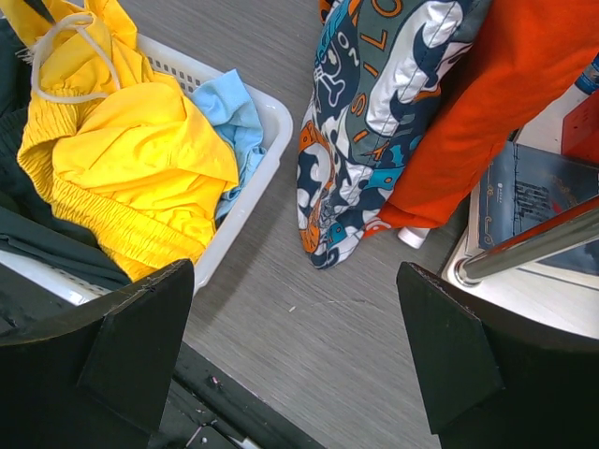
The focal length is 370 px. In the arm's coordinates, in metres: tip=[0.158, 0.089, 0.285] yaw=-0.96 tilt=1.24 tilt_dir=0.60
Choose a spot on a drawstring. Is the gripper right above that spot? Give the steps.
Drawstring: pixel (78, 21)
Spot straight below the gripper: (286, 328)
Gap right in the picture ≈ -0.201 m
Gap up in the picture ≈ 0.258 m
Picture right, in the arm's axes = (cos(yaw), sin(yaw)) = (cos(-0.96), sin(-0.96)) = (0.574, -0.819)
Picture up, in the arm's axes = (-sin(yaw), cos(yaw)) = (0.819, 0.574)
Move = gap right × picture right + gap up × picture up = -0.201 × (0.574, -0.819) + 0.258 × (0.819, 0.574) = (0.096, 0.313) m
Target = tip + move = (0.158, 0.089) + (0.096, 0.313) = (0.254, 0.402) m
Length of the move = √(0.096² + 0.313²) = 0.327 m
Lined up (within 0.02 m)? 0.327 ≥ 0.02, so no
